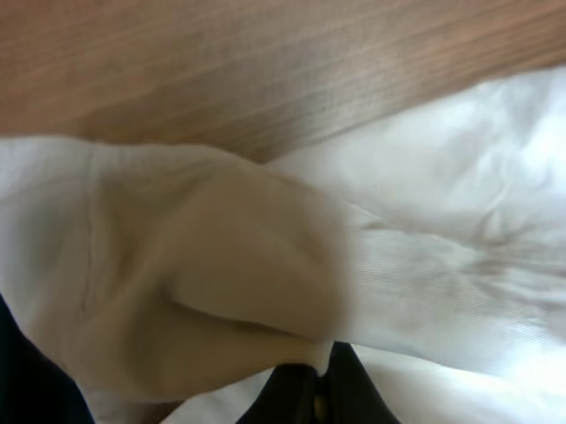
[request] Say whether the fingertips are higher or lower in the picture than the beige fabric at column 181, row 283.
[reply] Lower
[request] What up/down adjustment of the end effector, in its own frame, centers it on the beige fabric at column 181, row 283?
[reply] Down: 2.8 cm
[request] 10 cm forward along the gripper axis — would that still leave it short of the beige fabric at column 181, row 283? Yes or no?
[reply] No
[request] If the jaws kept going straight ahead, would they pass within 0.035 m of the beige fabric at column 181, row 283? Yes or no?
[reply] No
